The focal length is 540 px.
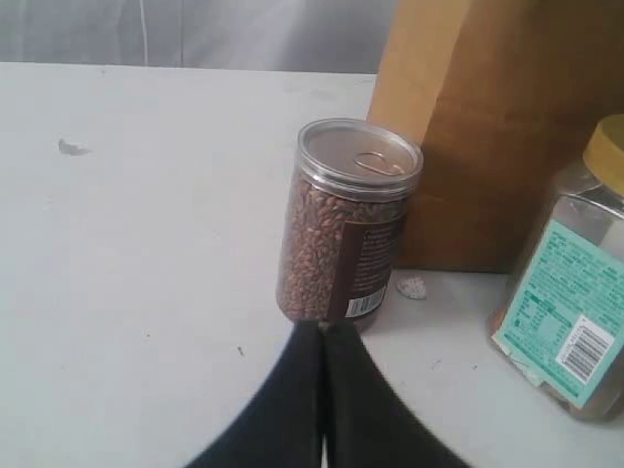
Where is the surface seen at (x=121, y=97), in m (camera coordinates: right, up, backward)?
(-0.206, 0.148, -0.591)

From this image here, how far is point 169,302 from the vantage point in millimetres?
342

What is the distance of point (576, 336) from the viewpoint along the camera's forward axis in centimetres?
29.1

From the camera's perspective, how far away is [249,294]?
0.36m

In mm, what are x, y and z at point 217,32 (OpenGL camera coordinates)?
(-130, 276, -744)

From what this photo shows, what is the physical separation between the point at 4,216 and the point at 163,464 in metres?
0.23

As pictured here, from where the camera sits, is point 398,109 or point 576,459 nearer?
point 576,459

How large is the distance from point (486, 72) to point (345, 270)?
13.6 centimetres

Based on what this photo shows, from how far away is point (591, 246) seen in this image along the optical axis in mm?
272

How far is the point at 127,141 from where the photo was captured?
1.669ft

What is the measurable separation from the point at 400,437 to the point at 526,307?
0.26 metres

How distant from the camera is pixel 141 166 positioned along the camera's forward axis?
475 millimetres

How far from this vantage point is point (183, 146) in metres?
0.52

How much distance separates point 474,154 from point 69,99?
16.91 inches

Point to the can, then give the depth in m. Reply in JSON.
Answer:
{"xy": [349, 222], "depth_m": 0.281}

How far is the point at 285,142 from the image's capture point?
55.9 cm

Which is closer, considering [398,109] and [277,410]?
[277,410]
